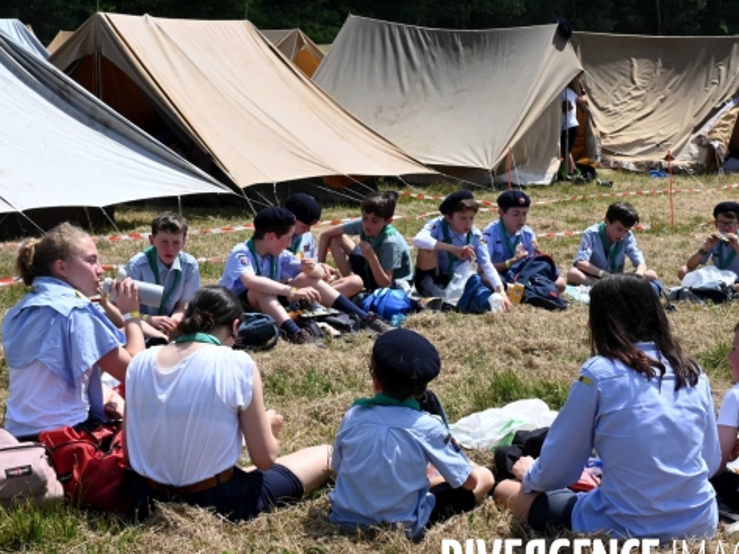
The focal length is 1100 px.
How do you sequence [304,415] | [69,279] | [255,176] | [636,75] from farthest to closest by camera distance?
[636,75], [255,176], [304,415], [69,279]

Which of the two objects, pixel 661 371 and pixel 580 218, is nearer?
pixel 661 371

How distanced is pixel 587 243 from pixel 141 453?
190 inches

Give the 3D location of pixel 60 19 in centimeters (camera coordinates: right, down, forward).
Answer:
(-852, -710, 3034)

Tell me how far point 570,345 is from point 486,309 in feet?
3.19

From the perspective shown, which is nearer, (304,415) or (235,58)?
(304,415)

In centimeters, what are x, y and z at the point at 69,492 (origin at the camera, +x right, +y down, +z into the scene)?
(-103, 74, 377)

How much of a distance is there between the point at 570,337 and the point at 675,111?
12516 millimetres

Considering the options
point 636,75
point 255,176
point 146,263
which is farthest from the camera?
point 636,75

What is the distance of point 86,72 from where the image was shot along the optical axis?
13.4 metres

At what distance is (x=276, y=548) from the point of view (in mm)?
3511

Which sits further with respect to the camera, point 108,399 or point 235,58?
point 235,58

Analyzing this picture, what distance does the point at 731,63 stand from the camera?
17.8 meters

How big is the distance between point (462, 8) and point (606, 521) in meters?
37.3

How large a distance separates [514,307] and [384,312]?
91 cm

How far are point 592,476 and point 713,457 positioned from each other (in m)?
0.49

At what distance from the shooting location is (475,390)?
527 cm

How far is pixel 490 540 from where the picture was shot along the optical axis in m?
3.64

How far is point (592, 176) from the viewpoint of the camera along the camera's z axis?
16390 mm

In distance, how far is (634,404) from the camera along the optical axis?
339cm

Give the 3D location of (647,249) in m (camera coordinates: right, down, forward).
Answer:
(2.54, -0.25, 10.00)

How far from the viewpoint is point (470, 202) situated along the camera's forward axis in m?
7.28

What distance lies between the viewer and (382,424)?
3.59 metres
